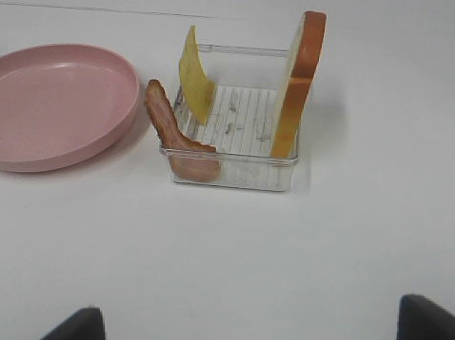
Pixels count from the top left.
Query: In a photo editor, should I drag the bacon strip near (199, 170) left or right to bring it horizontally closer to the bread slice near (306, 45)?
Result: right
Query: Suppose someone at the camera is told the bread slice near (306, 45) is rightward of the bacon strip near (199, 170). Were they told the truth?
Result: yes
